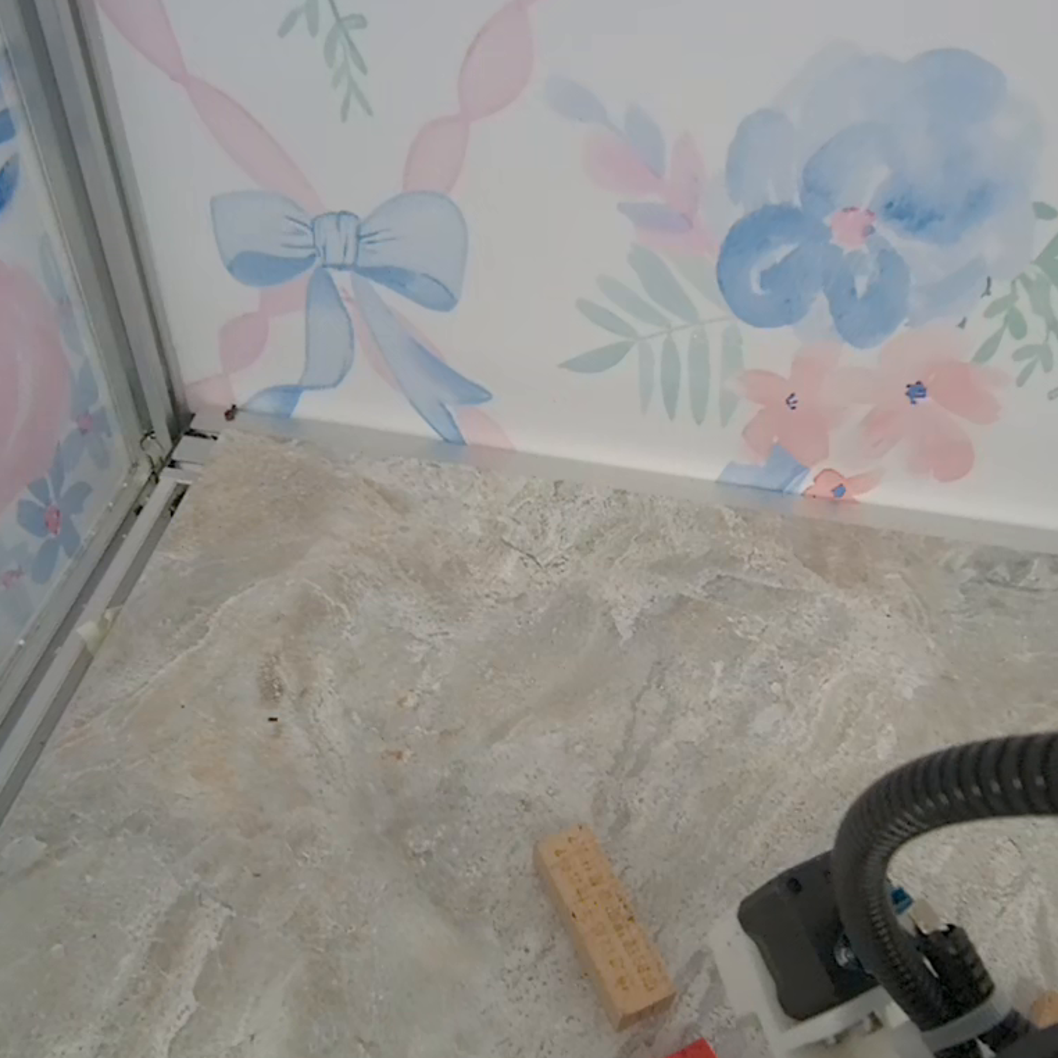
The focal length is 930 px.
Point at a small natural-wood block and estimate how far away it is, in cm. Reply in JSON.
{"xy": [581, 879], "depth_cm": 36.8}
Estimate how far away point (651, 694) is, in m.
0.446
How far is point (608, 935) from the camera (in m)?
0.356
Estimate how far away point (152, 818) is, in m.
0.389
